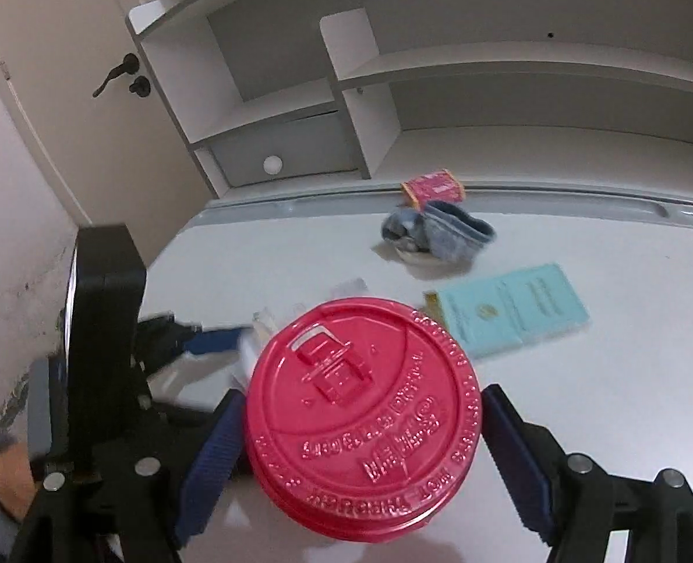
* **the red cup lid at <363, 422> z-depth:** 10 centimeters
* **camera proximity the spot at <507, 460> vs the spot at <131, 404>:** the spot at <507, 460>
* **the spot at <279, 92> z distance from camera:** 50 centimeters
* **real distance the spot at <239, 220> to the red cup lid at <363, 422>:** 41 centimeters
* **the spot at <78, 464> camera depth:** 12 centimeters
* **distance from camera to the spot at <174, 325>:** 24 centimeters
